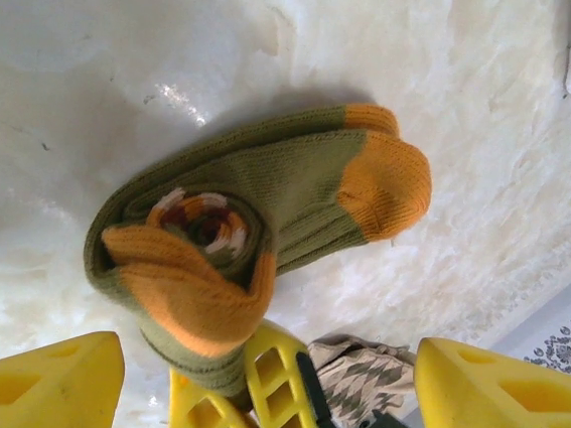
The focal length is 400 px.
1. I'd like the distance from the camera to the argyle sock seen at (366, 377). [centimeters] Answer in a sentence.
The distance from the camera to the argyle sock seen at (366, 377) is 36.5 centimetres.
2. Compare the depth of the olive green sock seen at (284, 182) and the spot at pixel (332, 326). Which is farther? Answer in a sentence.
Between the olive green sock seen at (284, 182) and the spot at pixel (332, 326), the one lying at greater depth is the spot at pixel (332, 326).
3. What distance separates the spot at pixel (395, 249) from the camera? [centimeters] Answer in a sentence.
The estimated depth of the spot at pixel (395, 249) from the camera is 25.8 centimetres.
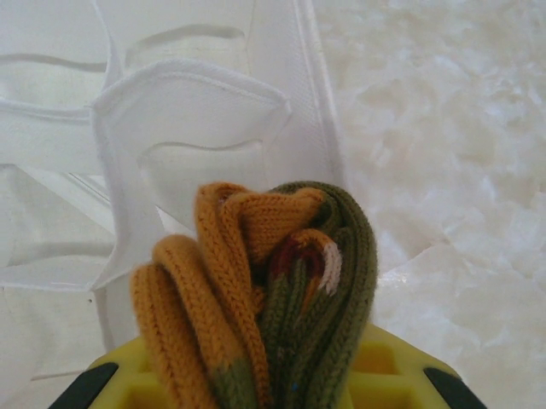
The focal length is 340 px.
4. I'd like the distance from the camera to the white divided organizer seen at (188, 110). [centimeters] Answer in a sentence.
The distance from the camera to the white divided organizer seen at (188, 110) is 21.1 centimetres.
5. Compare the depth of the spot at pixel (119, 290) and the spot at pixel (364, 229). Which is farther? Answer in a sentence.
Between the spot at pixel (119, 290) and the spot at pixel (364, 229), the one lying at greater depth is the spot at pixel (119, 290).
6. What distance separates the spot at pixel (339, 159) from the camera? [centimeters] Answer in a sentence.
The estimated depth of the spot at pixel (339, 159) from the camera is 22.3 centimetres.
